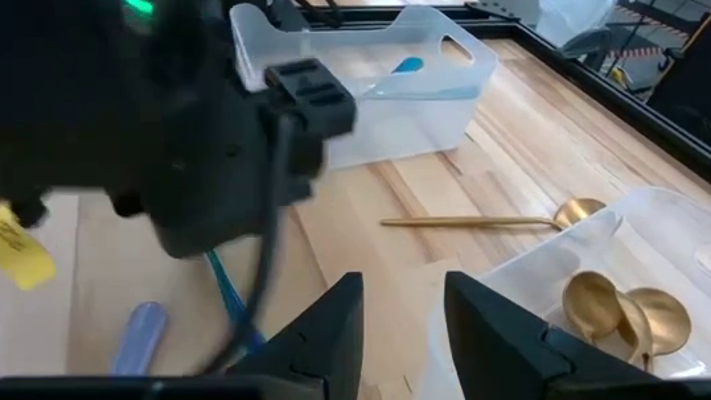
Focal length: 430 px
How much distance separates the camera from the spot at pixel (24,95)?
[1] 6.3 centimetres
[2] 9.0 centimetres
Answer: [2] 9.0 centimetres
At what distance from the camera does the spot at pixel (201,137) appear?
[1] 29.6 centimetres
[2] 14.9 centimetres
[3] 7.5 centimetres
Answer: [2] 14.9 centimetres
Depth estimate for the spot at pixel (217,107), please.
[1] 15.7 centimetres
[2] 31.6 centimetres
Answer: [1] 15.7 centimetres
